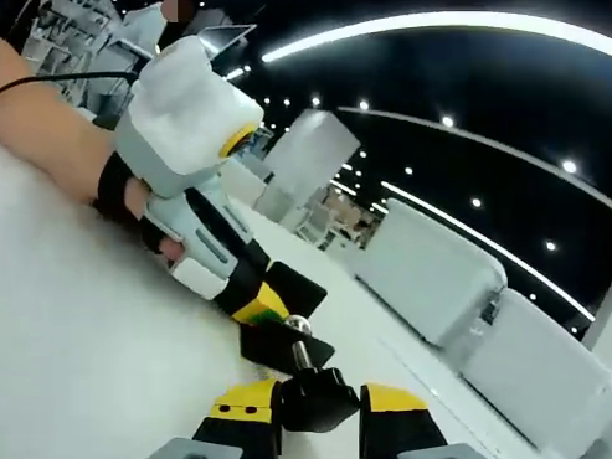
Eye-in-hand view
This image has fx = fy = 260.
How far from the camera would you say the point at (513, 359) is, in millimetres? ~398 millimetres
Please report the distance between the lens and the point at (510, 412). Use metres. ~0.343 metres
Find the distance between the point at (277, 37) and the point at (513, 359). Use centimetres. ~442.5 centimetres
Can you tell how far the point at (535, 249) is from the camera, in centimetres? ~317.9 centimetres
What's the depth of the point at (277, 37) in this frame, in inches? ~127.3 inches
